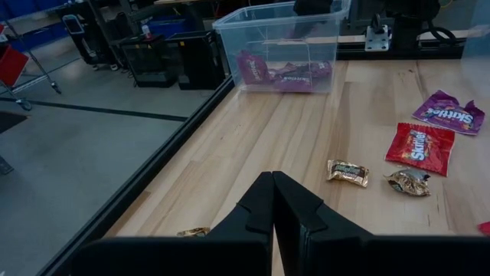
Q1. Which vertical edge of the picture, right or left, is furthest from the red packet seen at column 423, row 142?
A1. left

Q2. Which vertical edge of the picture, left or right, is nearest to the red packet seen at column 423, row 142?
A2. right

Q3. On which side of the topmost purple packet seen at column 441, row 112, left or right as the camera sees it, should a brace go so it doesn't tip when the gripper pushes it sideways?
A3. right

